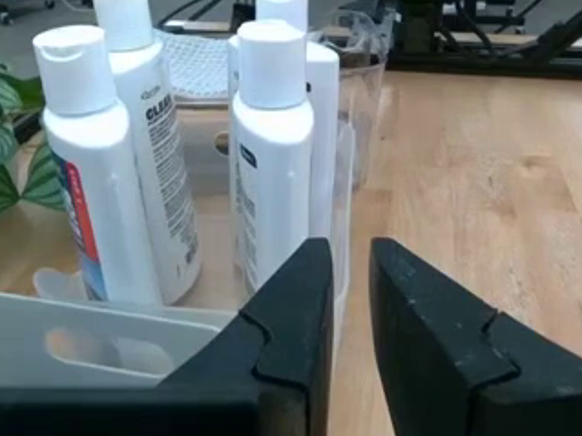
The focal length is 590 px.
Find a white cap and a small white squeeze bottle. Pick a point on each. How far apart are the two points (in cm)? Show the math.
White cap: at (70, 46), depth ≈ 22.0 cm
Small white squeeze bottle: at (272, 117), depth ≈ 24.5 cm
Offset across the image ≈ 7.9 cm
Depth offset = 24.5 - 22.0 = 2.5 cm
Total distance = √(offset across the image² + depth offset²) = √(7.9² + 2.5²) = 8.3 cm
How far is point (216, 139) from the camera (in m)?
0.429
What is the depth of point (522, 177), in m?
0.495
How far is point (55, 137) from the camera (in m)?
0.228
